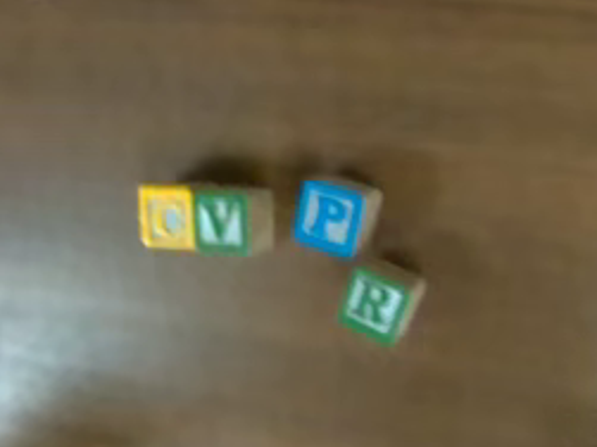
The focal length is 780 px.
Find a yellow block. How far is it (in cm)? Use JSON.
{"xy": [162, 198], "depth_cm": 38.5}
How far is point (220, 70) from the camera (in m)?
0.39
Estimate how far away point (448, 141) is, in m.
0.37
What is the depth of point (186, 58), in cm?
39.7
